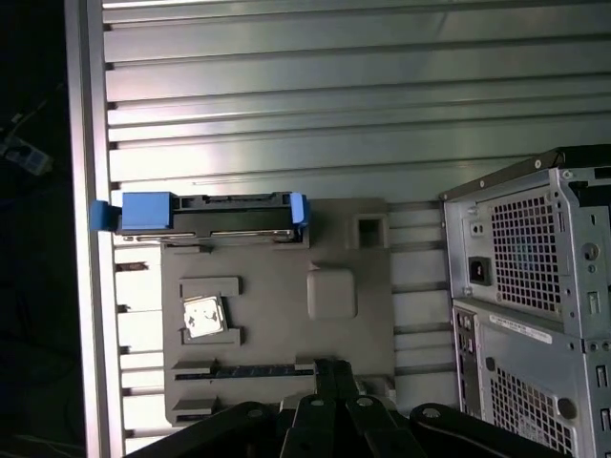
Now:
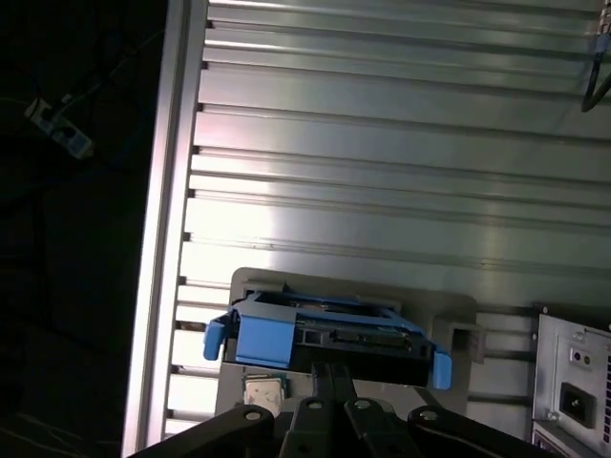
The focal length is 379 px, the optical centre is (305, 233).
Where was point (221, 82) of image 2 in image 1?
[125, 40]
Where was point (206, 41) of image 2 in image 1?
[104, 5]
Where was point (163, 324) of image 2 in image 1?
[104, 269]
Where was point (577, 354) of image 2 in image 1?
[475, 227]
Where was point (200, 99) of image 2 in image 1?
[107, 58]
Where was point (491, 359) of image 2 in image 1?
[410, 253]
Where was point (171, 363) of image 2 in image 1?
[117, 303]
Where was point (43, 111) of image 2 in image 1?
out of view
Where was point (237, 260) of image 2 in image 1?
hidden
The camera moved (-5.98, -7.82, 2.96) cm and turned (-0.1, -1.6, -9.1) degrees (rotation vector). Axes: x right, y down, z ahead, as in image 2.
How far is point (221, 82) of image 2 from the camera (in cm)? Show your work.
Match in image 1: (125, 40)
Lens distortion: small
Corrected for the turn = (125, 40) rotated by (0.1, 1.6, 9.1) degrees = (170, 16)
Disparity in y = 16 - 82 = -66 px
Pixels from centre = 16 - 233 = -217 px
Depth = (focal length * move down - pixels from centre * move ahead) / disparity = (379 * (-7.82) - (-217) * 2.96) / (-66) = (-2963.78 - (-642.32)) / (-66) = -2321.46 / (-66) = 35.2 cm
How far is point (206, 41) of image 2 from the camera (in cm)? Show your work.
Match in image 1: (104, 5)
Lens distortion: small
Corrected for the turn = (104, 5) rotated by (0.1, 1.6, 9.1) degrees = (155, -21)
Disparity in y = -21 - 41 = -62 px
Pixels from centre = -21 - 233 = -254 px
Depth = (focal length * move down - pixels from centre * move ahead) / disparity = (379 * (-7.82) - (-254) * 2.96) / (-62) = (-2963.78 - (-751.84)) / (-62) = -2211.94 / (-62) = 35.7 cm
